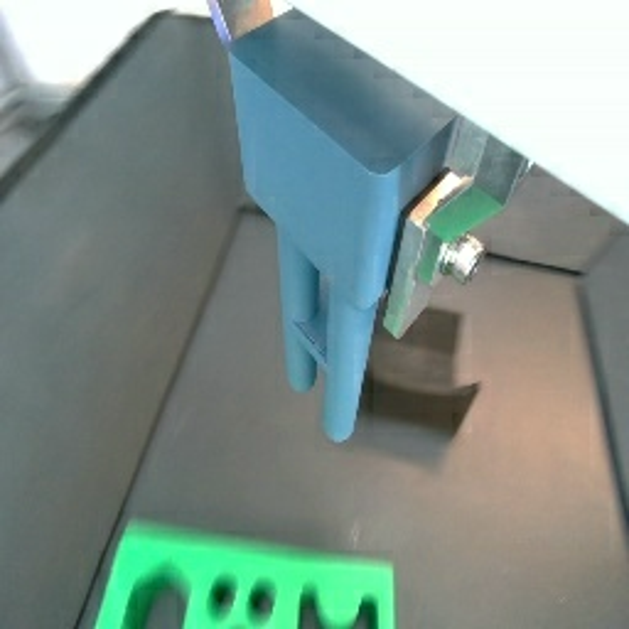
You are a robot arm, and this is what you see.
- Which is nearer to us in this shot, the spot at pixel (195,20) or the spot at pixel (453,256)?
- Should be the spot at pixel (453,256).
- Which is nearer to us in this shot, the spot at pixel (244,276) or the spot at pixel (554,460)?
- Should be the spot at pixel (554,460).
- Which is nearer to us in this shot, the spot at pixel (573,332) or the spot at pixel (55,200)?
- Should be the spot at pixel (55,200).
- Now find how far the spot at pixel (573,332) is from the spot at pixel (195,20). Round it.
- Somewhere around 64 centimeters.
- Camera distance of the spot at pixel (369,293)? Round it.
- Depth: 12 centimeters.
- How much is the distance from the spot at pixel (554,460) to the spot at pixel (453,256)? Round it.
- Around 39 centimeters, point to point.
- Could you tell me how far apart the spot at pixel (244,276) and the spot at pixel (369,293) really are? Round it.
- The distance is about 43 centimeters.
